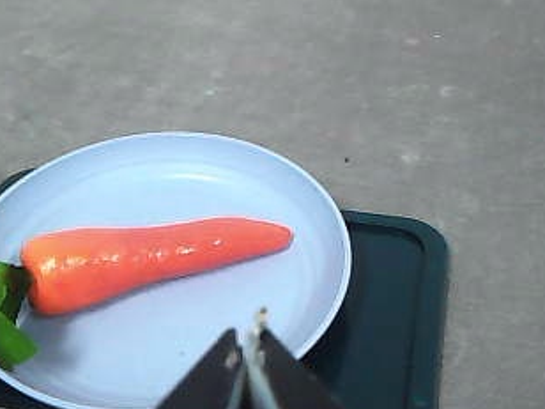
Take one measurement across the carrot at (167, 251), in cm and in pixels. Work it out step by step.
Actual size ~ 13.7 cm
Edges: (30, 278), (289, 228)
Apparent size = sqrt((289 - 30)**2 + (278 - 228)**2) = 264 px
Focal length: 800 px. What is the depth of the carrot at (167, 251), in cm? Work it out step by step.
Depth = focal length * actual size / apparent size = 800 * 13.7 / 264 = 41.5 cm
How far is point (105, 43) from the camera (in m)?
0.63
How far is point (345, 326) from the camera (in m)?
0.40
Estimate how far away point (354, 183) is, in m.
0.49
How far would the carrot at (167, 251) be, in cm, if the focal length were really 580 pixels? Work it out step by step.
Depth = focal length * actual size / apparent size = 580 * 13.7 / 264 = 30.1 cm
